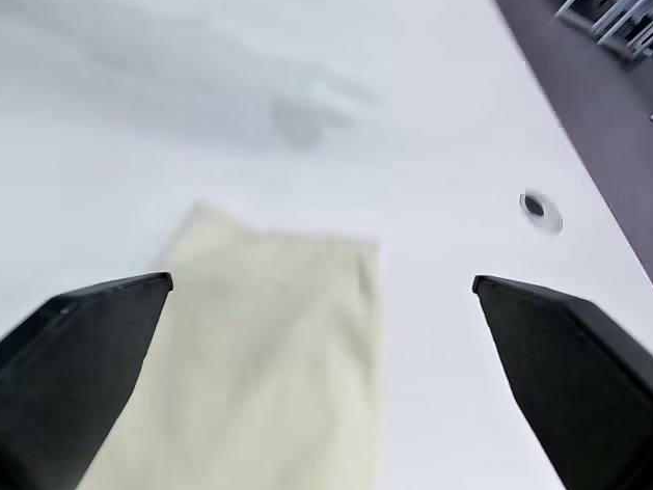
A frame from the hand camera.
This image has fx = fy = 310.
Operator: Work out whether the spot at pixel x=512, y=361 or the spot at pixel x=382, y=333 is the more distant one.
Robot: the spot at pixel x=382, y=333
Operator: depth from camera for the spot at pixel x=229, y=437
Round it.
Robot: about 7 inches
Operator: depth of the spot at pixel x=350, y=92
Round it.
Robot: about 14 inches
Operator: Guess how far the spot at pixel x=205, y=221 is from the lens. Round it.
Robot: about 9 inches
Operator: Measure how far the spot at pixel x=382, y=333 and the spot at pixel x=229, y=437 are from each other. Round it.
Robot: about 5 inches
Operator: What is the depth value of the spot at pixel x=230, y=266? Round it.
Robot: about 9 inches
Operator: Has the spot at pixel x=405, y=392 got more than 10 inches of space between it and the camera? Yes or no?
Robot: no
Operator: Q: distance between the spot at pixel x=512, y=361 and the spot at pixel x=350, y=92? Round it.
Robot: about 14 inches
